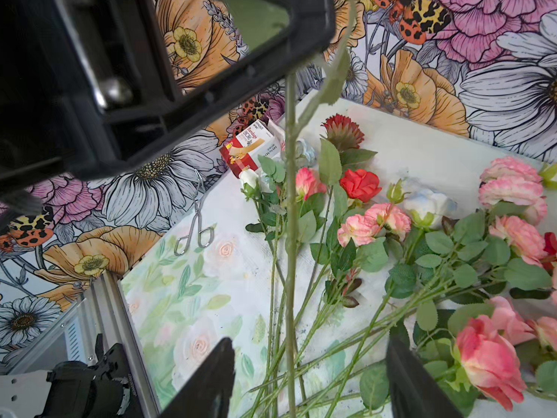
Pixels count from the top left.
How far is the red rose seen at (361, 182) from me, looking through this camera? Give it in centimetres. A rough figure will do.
46 cm

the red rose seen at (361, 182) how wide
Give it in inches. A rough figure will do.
2 in

